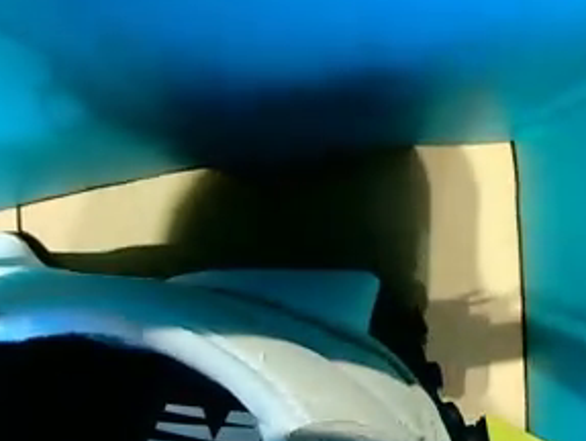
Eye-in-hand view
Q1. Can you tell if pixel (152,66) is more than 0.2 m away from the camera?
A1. no

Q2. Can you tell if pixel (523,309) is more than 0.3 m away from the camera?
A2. no

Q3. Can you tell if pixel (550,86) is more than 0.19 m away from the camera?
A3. no

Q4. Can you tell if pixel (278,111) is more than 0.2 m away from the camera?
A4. no

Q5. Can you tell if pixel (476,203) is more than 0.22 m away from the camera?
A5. no

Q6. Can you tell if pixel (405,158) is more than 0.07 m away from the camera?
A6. yes

